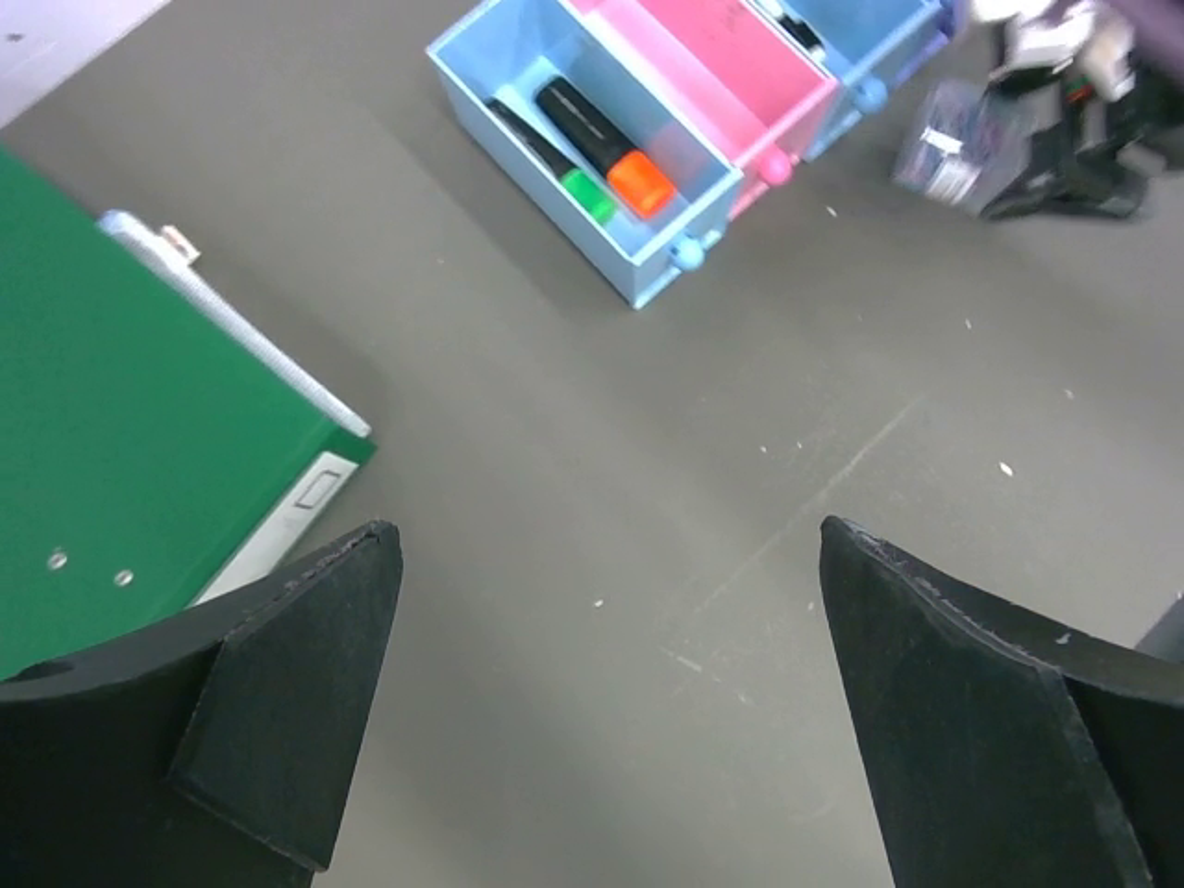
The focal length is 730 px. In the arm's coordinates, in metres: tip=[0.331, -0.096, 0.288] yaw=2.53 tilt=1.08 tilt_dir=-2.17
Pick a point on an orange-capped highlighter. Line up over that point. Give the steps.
Orange-capped highlighter: pixel (639, 184)
Where the gripper would land: (621, 577)
Offset right in the picture ≈ 0.012 m
Offset up in the picture ≈ 0.228 m
Picture right, in the arm's axes = (cos(yaw), sin(yaw)) = (cos(2.53), sin(2.53)) = (-0.819, 0.574)
Picture up, in the arm's axes = (-sin(yaw), cos(yaw)) = (-0.574, -0.819)
Move = offset right × picture right + offset up × picture up = 0.012 × (-0.819, 0.574) + 0.228 × (-0.574, -0.819) = (-0.141, -0.180) m
Target = tip + move = (0.331, -0.096) + (-0.141, -0.180) = (0.190, -0.276) m
Length of the move = √((-0.141)² + (-0.180)²) = 0.229 m
Lined up before moving (within 0.02 m)? 0.229 ≥ 0.02, so no
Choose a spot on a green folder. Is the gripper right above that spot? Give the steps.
Green folder: pixel (171, 448)
Where the gripper would land: (621, 577)
Offset right in the picture ≈ -0.216 m
Offset up in the picture ≈ 0.057 m
Picture right, in the arm's axes = (cos(yaw), sin(yaw)) = (cos(2.53), sin(2.53)) = (-0.819, 0.574)
Picture up, in the arm's axes = (-sin(yaw), cos(yaw)) = (-0.574, -0.819)
Move = offset right × picture right + offset up × picture up = -0.216 × (-0.819, 0.574) + 0.057 × (-0.574, -0.819) = (0.144, -0.171) m
Target = tip + move = (0.331, -0.096) + (0.144, -0.171) = (0.475, -0.267) m
Length of the move = √(0.144² + (-0.171)²) = 0.224 m
Lined up (within 0.02 m)? 0.224 ≥ 0.02, so no
